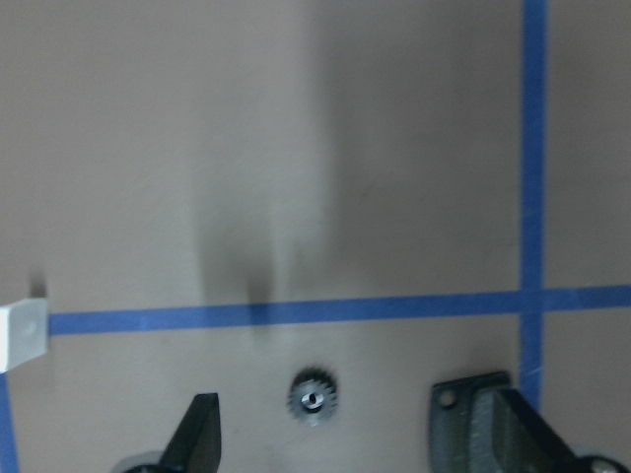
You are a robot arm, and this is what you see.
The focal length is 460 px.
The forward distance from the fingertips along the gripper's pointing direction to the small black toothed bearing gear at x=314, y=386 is 5 cm.
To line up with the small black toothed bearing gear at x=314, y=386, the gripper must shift left.
